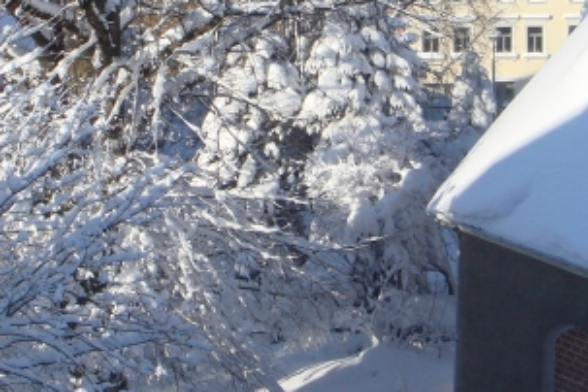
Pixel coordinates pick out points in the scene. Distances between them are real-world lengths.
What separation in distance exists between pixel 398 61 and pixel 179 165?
7726 mm

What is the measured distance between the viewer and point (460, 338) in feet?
35.5

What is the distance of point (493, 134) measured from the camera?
35.1 feet

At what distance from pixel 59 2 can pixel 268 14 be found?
283 cm

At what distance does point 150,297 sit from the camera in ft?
34.9

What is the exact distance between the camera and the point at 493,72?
41.1 meters

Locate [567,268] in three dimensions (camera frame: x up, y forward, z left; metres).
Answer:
(-0.54, 9.01, -2.05)

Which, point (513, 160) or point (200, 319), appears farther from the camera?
point (200, 319)

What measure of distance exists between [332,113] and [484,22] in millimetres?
4177

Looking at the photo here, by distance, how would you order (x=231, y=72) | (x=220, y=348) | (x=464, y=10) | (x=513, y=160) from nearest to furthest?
(x=513, y=160), (x=220, y=348), (x=231, y=72), (x=464, y=10)

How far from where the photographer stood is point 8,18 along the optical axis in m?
13.5

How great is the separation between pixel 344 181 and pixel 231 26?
145 inches

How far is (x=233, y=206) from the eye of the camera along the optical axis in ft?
44.4

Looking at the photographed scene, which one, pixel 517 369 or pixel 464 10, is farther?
pixel 464 10

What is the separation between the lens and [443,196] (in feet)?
34.0

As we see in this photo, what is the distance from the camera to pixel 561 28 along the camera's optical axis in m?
42.7

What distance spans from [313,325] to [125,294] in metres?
6.33

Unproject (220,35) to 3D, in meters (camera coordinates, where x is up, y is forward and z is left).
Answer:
(2.06, 15.23, 0.95)

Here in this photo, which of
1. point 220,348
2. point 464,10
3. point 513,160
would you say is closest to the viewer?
point 513,160

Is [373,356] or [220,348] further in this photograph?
[373,356]

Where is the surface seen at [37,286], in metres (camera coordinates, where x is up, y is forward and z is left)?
(-0.64, 8.61, 1.84)

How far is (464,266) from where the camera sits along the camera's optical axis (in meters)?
10.7

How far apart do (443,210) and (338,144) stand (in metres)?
8.07
